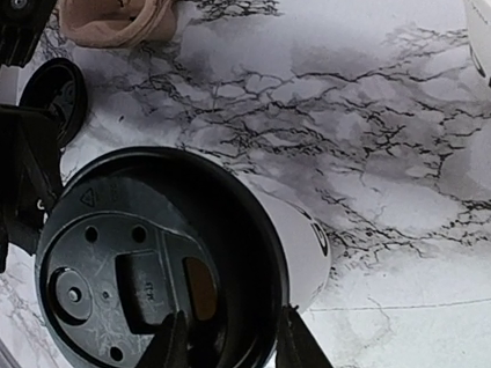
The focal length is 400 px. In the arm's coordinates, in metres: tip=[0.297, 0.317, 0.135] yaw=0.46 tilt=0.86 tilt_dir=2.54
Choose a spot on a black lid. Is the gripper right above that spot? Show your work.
Black lid: at (152, 227)
Going straight down, the gripper lands at: (230, 330)
Offset right in the image ~ -0.020 m
Offset up in the image ~ 0.028 m
Image right, in the arm's axes = (cos(yaw), sin(yaw)) = (cos(0.46), sin(0.46)) = (0.896, 0.444)
Image up, in the arm's axes = (-sin(yaw), cos(yaw)) = (-0.444, 0.896)
Move = offset right * image right + offset up * image up = -0.020 * (0.896, 0.444) + 0.028 * (-0.444, 0.896) = (-0.030, 0.016) m
Target = tip + move = (0.297, 0.317) + (-0.030, 0.016) = (0.267, 0.333) m
Length of the move = sqrt((-0.030)**2 + 0.016**2) = 0.034 m
Lined up (within 0.02 m)? 0.034 >= 0.02, so no
